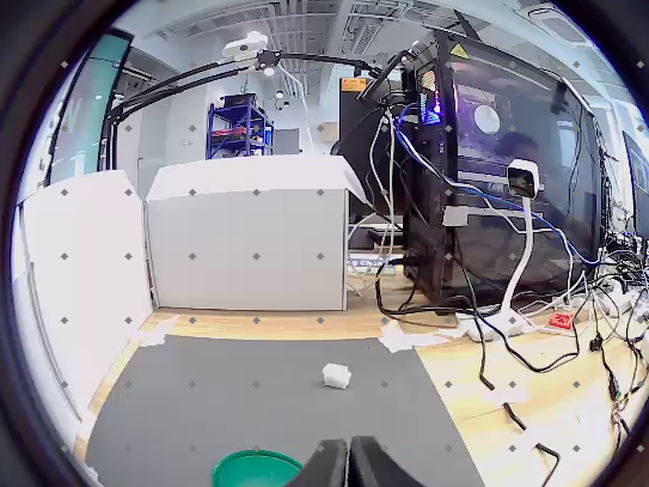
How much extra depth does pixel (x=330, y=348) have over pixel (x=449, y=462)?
8.6 in
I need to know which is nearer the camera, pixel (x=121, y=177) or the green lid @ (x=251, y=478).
The green lid @ (x=251, y=478)
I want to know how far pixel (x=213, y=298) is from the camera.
21.0 in
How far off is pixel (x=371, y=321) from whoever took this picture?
19.9 in
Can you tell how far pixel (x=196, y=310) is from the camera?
21.0 in
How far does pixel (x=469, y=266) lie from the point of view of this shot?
19.7 in
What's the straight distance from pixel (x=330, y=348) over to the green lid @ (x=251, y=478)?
9.6 in
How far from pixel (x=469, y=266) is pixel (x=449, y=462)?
13.9 in
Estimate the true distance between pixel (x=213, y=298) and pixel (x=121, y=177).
10.7 in
